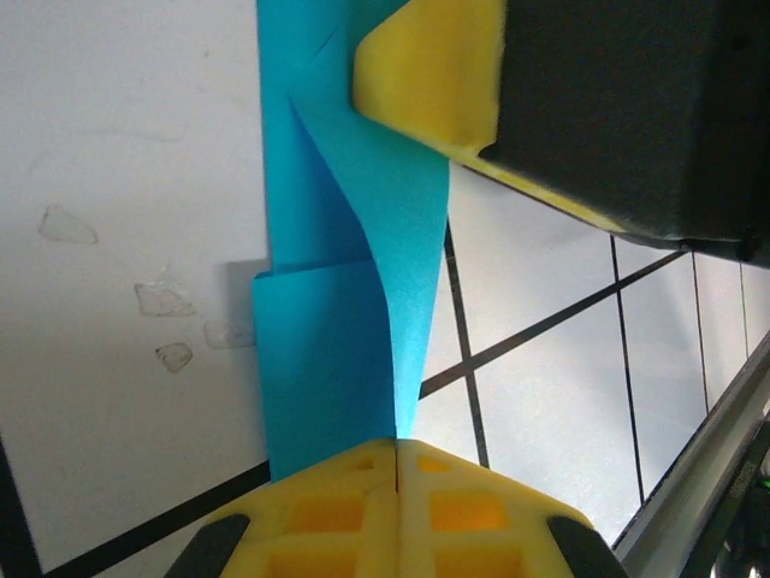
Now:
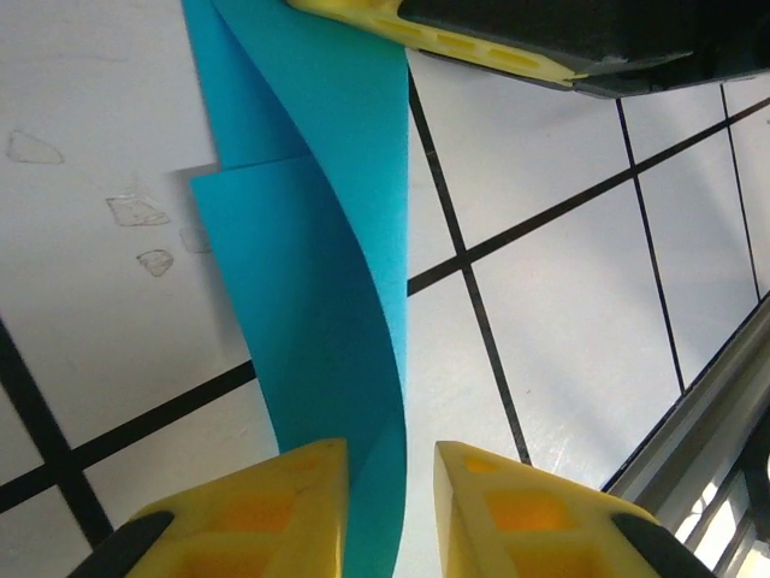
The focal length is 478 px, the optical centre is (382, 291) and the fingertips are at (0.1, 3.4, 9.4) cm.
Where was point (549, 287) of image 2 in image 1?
[537, 392]
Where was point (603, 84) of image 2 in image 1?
[641, 239]
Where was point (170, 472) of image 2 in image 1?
out of view
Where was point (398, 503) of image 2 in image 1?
out of view
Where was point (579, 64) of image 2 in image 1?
[633, 228]
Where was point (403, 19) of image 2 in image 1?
[479, 159]
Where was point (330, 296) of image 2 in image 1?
[348, 400]
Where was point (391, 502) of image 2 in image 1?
out of view
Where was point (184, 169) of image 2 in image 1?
[227, 261]
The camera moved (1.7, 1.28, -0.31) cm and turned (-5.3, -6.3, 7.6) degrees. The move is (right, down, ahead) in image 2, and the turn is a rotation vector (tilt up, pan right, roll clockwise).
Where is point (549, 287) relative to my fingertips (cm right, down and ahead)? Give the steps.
Match in image 1: (537, 392)
Lens distortion: small
Corrected for the turn = (537, 392) rotated by (5.3, 6.3, -7.6) degrees = (604, 325)
Parallax in x = 604 - 549 = 55 px
Pixels from centre = 604 - 382 = 222 px
Depth = (focal length * move right - pixels from centre * move ahead) / parallax = (478 * 1.7 - 222 * (-0.31)) / 55 = (812.6 - (-68.82)) / 55 = 881.42 / 55 = 16.0 cm
Right of the camera = (x - centre x) * depth / focal length = (549 - 382) * 16.0 / 478 = 5.6 cm
Down from the camera = (y - centre y) * depth / focal length = (287 - 291) * 16.0 / 478 = -0.1 cm
Offset = (right, down, depth) - fingertips = (5.6, -0.1, 16.0) - (0.1, 3.4, 9.4) = (5.5, -3.5, 6.6) cm
Would closing now pinch that exact spot? no
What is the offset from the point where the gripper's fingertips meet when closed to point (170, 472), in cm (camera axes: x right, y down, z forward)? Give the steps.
Match in image 1: out of view, so can't triangulate
Depth ≈ 8.8 cm
Right of the camera = (x - centre x) * depth / focal length = (170 - 382) * 8.8 / 478 = -3.9 cm
Down from the camera = (y - centre y) * depth / focal length = (472 - 291) * 8.8 / 478 = 3.3 cm
Offset = (right, down, depth) - fingertips = (-3.9, 3.3, 8.8) - (0.1, 3.4, 9.4) = (-4.0, -0.1, -0.6) cm
Would closing now pinch that exact spot? maybe
